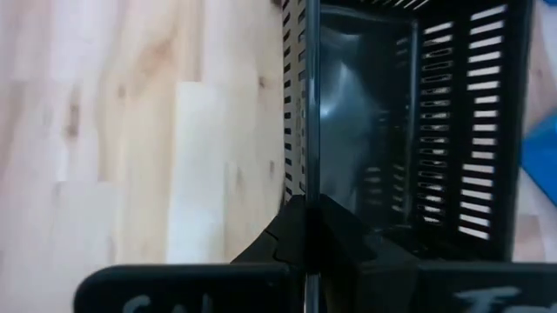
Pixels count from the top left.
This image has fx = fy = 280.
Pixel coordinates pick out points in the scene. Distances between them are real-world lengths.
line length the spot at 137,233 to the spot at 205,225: 5.2 centimeters
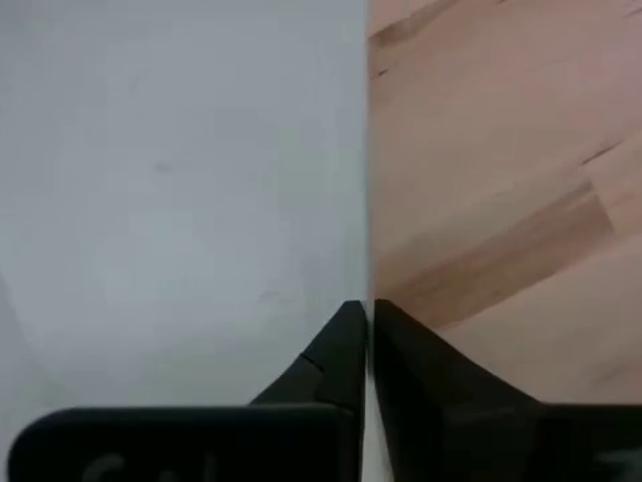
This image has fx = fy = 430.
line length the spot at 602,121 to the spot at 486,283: 8.7 centimeters
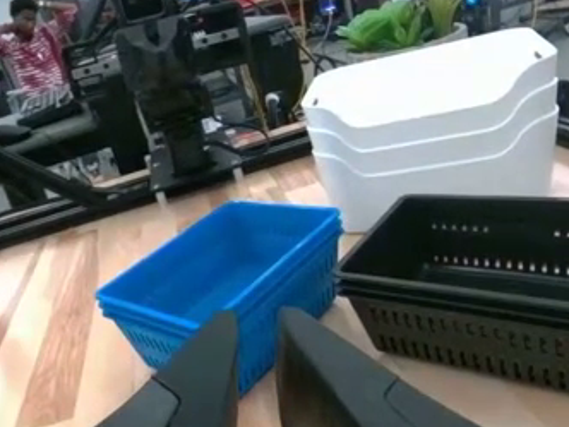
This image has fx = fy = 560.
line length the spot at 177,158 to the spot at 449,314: 49.3 centimeters
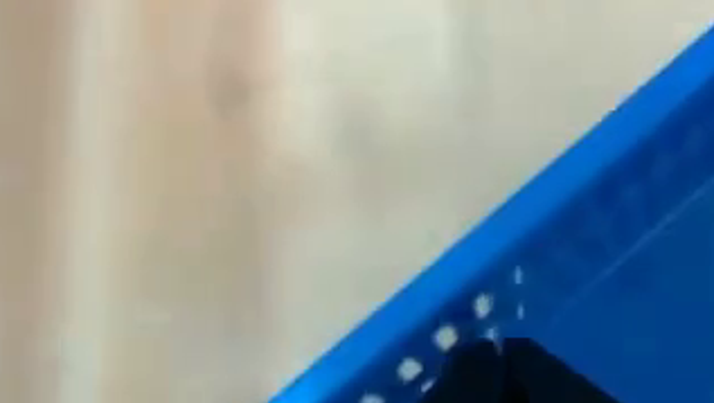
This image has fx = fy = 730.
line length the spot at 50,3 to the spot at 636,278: 15.3 centimeters
